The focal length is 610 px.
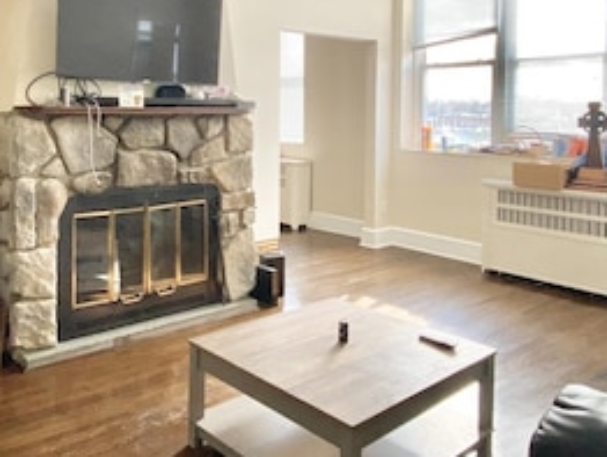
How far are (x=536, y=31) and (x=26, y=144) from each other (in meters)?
3.93

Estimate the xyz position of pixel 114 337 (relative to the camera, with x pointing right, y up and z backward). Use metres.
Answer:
(-1.05, -0.57, -3.50)

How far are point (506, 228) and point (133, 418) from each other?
3197 mm

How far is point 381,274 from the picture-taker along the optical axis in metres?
4.93

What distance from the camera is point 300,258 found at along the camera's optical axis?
17.7ft

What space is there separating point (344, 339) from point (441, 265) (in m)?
3.02

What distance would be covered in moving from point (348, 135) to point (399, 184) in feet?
2.50

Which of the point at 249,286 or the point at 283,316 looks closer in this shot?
the point at 283,316

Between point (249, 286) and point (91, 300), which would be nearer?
point (91, 300)

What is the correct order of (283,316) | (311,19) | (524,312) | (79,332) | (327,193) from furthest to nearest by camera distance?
(327,193)
(311,19)
(524,312)
(79,332)
(283,316)

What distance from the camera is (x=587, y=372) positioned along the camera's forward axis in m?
3.21

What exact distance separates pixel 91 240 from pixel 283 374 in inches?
70.5

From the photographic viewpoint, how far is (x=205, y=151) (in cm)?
382

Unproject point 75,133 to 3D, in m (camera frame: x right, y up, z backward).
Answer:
(-1.23, 0.53, -3.22)

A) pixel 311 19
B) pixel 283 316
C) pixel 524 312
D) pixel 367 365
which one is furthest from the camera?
pixel 311 19

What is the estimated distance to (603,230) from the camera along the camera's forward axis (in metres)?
4.33

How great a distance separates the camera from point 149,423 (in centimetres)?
269

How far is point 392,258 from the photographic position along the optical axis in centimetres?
549

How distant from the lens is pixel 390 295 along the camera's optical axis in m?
4.39

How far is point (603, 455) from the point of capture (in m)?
1.43

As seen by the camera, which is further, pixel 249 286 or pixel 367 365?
pixel 249 286

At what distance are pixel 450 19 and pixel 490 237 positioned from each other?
80.3 inches

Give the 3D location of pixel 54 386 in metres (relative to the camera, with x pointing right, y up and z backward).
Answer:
(-1.18, -0.71, -3.01)
